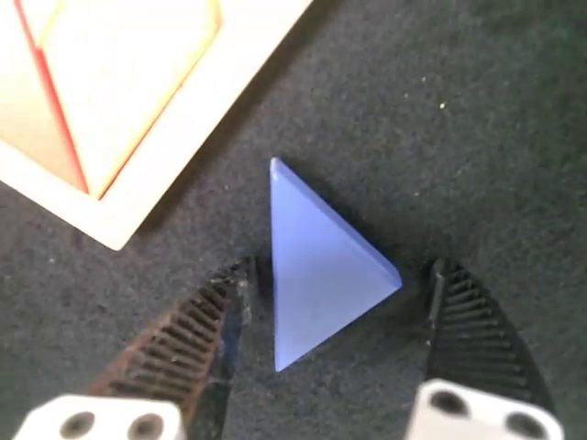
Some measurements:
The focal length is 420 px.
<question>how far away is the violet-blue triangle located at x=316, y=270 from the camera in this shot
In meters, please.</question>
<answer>0.110 meters</answer>
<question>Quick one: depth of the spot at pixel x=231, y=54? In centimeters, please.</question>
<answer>8.5 centimeters</answer>
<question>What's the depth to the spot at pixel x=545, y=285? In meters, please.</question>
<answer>0.118 meters</answer>
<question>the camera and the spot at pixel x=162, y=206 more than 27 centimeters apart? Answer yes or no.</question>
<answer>no</answer>
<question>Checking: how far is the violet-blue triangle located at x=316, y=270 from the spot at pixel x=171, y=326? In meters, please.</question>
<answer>0.039 meters</answer>
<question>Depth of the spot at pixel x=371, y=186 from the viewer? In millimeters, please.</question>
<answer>106 millimeters</answer>
